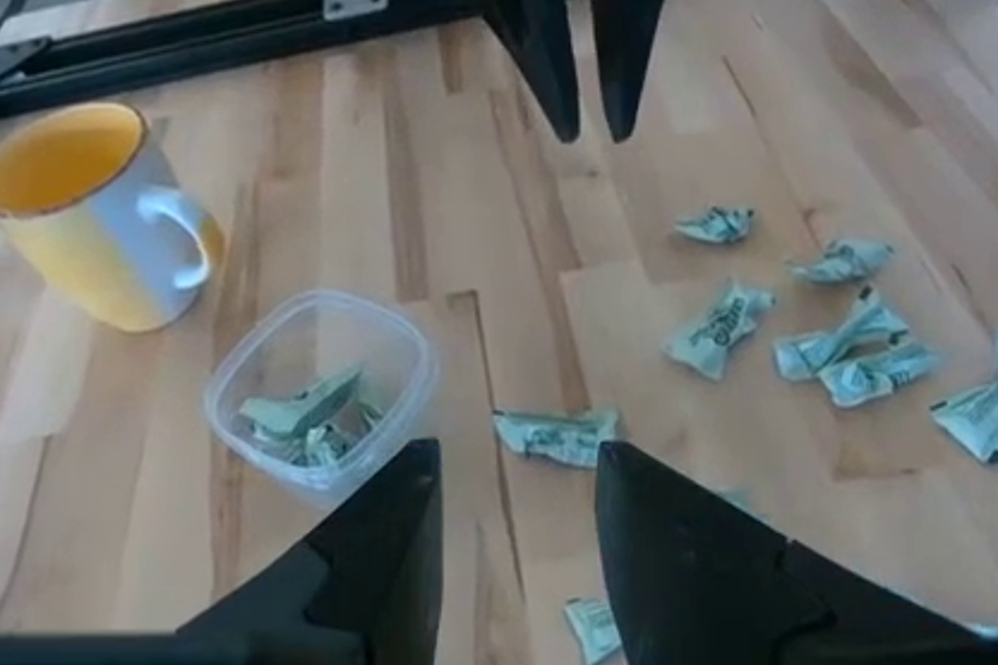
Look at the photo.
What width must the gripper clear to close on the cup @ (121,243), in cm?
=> Probably around 7.8 cm.
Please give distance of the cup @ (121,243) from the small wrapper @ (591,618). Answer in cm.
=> About 27.2 cm, straight-line.
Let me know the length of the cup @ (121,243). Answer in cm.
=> It measures roughly 12.1 cm.
